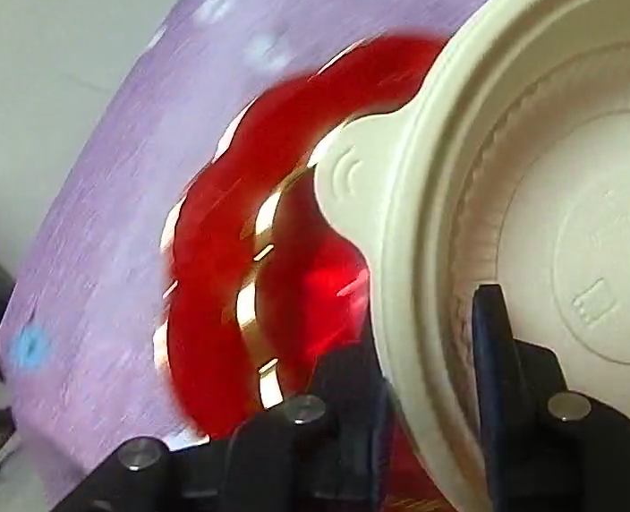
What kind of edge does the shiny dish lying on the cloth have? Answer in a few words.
A wavy, scalloped edge
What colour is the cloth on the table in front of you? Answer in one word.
Purple
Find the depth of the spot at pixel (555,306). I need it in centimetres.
Seen from the camera, the spot at pixel (555,306) lies at a depth of 12.6 cm.
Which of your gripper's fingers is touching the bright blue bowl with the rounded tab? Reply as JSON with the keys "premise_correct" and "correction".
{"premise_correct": false, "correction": "The bowl-like item with the rounded tab is cream, not bright blue."}
